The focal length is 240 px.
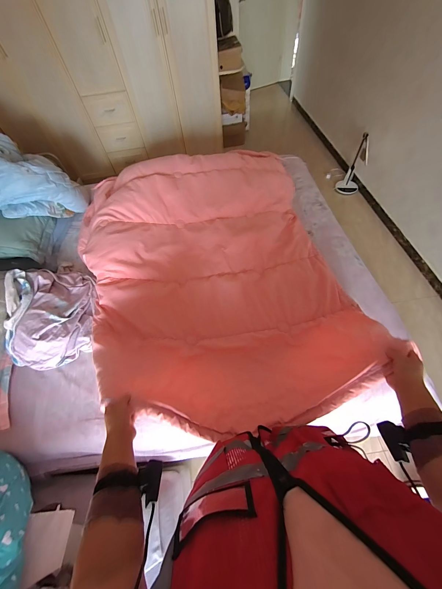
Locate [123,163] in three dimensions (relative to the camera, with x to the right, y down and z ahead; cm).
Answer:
(-94.9, -127.7, 228.9)

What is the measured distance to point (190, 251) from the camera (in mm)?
1250

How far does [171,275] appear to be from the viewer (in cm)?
119.4

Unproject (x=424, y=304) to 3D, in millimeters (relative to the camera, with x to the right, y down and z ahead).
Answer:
(1264, 65, 1465)

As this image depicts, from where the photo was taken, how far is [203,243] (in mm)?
1262

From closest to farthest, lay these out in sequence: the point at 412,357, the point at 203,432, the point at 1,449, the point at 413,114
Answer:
the point at 412,357, the point at 203,432, the point at 1,449, the point at 413,114

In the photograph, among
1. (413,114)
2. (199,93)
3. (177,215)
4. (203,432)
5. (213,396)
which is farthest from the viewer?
(199,93)

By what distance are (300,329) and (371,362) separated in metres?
0.389

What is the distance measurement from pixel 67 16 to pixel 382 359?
2.603 metres

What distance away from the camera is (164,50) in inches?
67.24

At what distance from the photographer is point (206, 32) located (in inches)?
65.54

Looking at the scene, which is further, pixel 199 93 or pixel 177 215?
pixel 199 93

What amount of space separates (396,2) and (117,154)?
2.252 meters

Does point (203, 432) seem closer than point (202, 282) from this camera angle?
Yes

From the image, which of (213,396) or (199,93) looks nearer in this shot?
(213,396)

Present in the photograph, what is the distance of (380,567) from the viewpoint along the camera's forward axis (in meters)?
0.189

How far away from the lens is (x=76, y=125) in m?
1.979

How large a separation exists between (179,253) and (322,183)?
1788 millimetres

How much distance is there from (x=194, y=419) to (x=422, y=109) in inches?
81.02

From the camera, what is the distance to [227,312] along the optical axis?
109.4cm

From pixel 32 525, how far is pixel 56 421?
30.3 cm

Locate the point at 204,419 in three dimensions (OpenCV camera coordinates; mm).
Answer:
(-49, 370, 696)

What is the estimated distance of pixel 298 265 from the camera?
1175 millimetres
